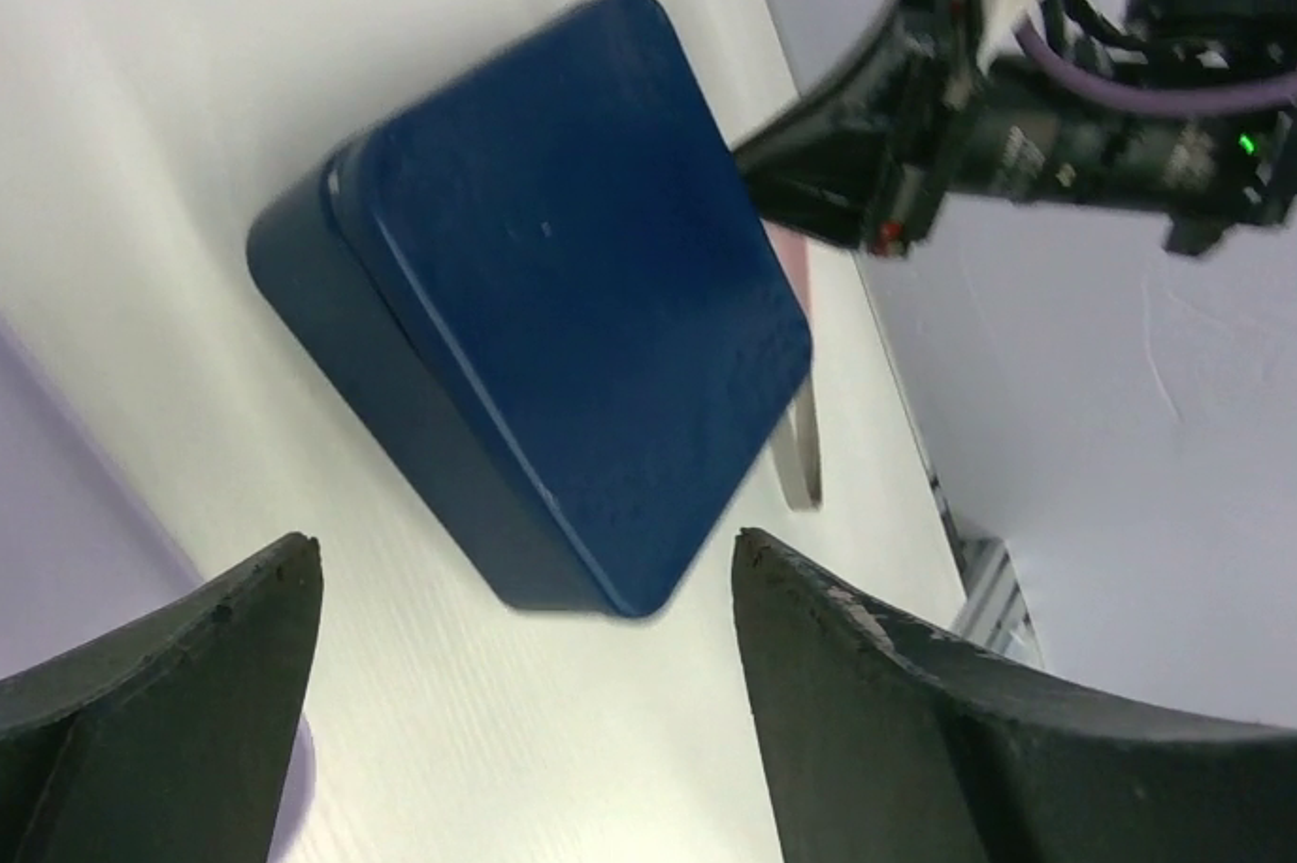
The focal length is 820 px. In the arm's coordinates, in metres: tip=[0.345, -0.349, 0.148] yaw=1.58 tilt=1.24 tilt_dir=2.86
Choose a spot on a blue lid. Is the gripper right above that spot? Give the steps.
Blue lid: pixel (553, 225)
Spot straight below the gripper: (241, 590)
Offset right in the image ≈ 0.069 m
Offset up in the image ≈ 0.120 m
Image right, in the arm's axes = (cos(yaw), sin(yaw)) = (cos(1.58), sin(1.58)) = (-0.009, 1.000)
Image up, in the arm's axes = (-sin(yaw), cos(yaw)) = (-1.000, -0.009)
Move = offset right · image right + offset up · image up = 0.069 · (-0.009, 1.000) + 0.120 · (-1.000, -0.009) = (-0.121, 0.068) m
New position = tip + move = (0.345, -0.349) + (-0.121, 0.068) = (0.224, -0.281) m
Length of the move = √((-0.121)² + 0.068²) = 0.139 m
Lined up (within 0.02 m)? 0.139 ≥ 0.02, so no
